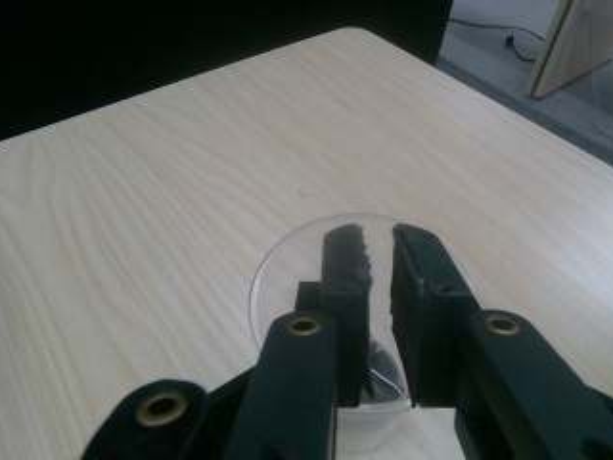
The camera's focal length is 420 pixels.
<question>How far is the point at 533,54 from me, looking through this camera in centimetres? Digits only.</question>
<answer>163.6</answer>
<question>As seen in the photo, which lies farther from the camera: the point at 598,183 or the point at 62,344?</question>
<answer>point at 598,183</answer>
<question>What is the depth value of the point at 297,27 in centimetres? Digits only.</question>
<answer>82.1</answer>
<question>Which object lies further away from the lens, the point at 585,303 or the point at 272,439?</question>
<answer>point at 585,303</answer>
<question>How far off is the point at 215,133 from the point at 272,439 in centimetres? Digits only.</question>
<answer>31.5</answer>
